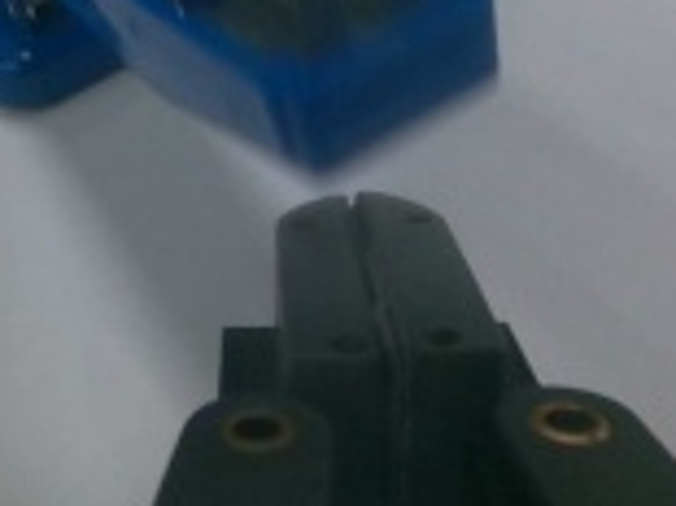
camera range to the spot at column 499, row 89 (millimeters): 168
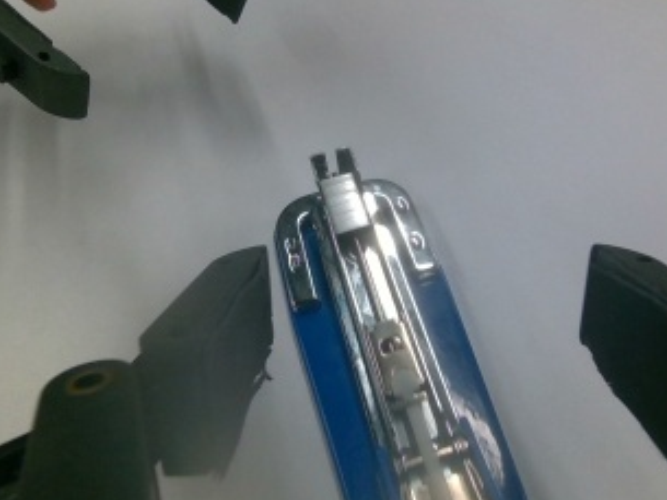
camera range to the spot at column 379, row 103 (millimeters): 239
